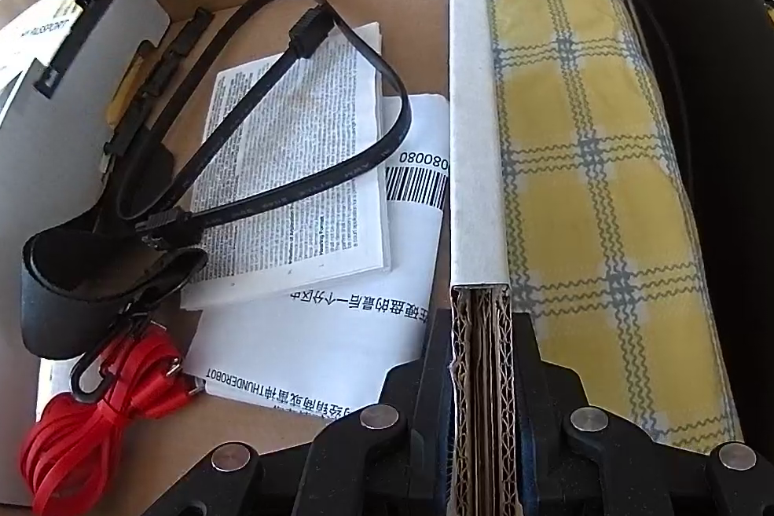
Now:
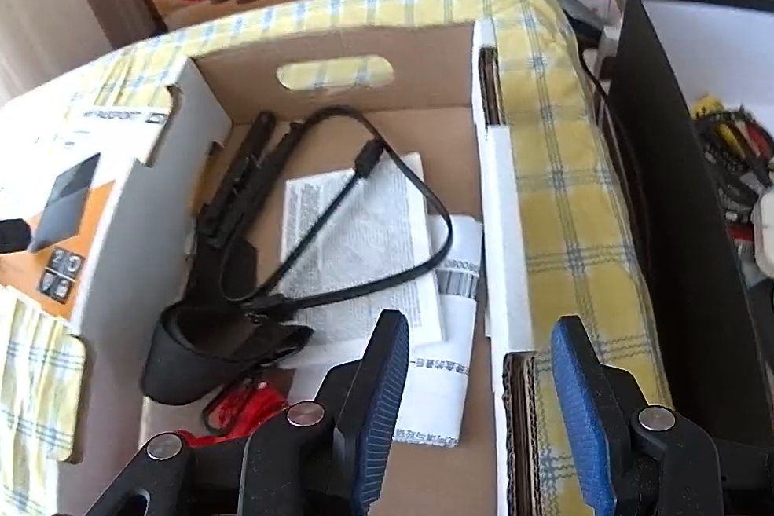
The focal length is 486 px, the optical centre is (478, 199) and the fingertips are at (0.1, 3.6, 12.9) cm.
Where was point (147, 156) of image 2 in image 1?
[51, 58]
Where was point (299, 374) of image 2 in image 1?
[207, 317]
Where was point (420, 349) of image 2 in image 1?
[354, 280]
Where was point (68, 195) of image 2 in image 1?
out of view
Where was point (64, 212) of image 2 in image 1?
out of view
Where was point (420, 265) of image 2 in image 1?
[360, 158]
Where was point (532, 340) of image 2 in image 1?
[507, 267]
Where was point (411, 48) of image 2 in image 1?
out of view
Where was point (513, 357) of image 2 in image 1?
[471, 292]
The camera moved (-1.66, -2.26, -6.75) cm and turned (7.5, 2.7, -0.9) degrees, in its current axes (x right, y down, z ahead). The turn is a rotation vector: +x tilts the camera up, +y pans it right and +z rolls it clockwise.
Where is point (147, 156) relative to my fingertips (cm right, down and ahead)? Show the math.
Same point in image 1: (51, 58)
Lens distortion: too large to triangulate
Estimated depth ≈ 20.9 cm
Right of the camera ≈ -17.2 cm
Down from the camera ≈ -2.2 cm
Offset = (right, down, depth) − fingertips = (-17.2, -2.2, 20.9) − (0.1, 3.6, 12.9) = (-17.3, -5.8, 8.0) cm
Would the fingertips close on that exact spot? no
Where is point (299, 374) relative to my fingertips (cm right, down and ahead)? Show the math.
Same point in image 1: (207, 317)
Lens distortion: too large to triangulate
Estimated depth ≈ 19.2 cm
Right of the camera ≈ -7.8 cm
Down from the camera ≈ 7.6 cm
Offset = (right, down, depth) − fingertips = (-7.8, 7.6, 19.2) − (0.1, 3.6, 12.9) = (-7.9, 4.0, 6.3) cm
Would the fingertips close on that exact spot? no
